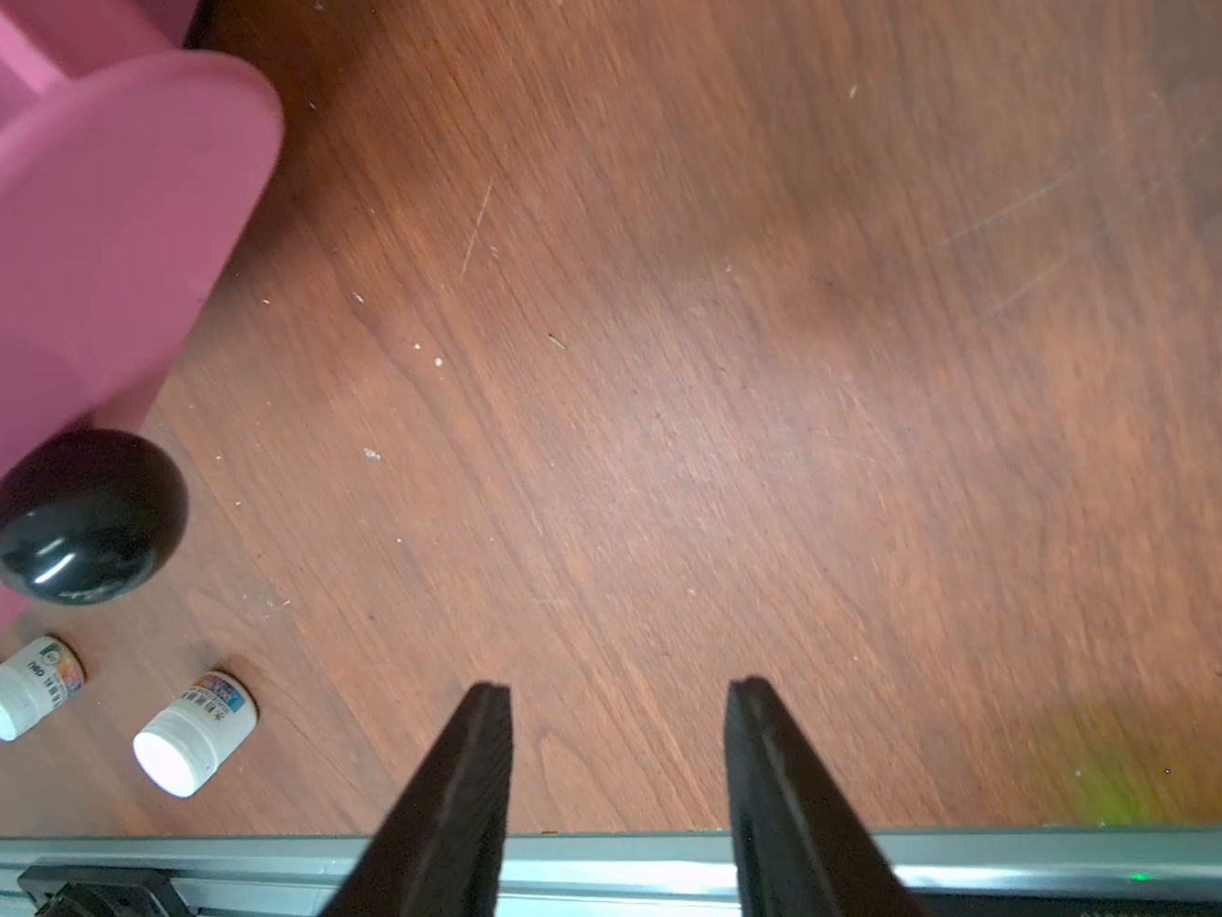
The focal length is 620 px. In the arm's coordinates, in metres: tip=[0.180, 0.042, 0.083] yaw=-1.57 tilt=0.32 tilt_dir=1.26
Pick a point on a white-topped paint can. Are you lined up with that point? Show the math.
White-topped paint can: pixel (188, 739)
Spot straight below the gripper: (724, 469)
Gap right in the image: about -0.214 m
Gap up in the image: about -0.148 m
Image right, in the arm's axes = (cos(yaw), sin(yaw)) = (cos(-1.57), sin(-1.57)) = (0.001, -1.000)
Image up, in the arm's axes = (-sin(yaw), cos(yaw)) = (1.000, 0.001)
Move = gap right * image right + gap up * image up = -0.214 * (0.001, -1.000) + (-0.148) * (1.000, 0.001) = (-0.148, 0.214) m
Target = tip + move = (0.180, 0.042) + (-0.148, 0.214) = (0.032, 0.256) m
Distance to move = sqrt((-0.148)^2 + 0.214^2) = 0.260 m
Lined up (within 0.02 m)? 0.260 >= 0.02, so no
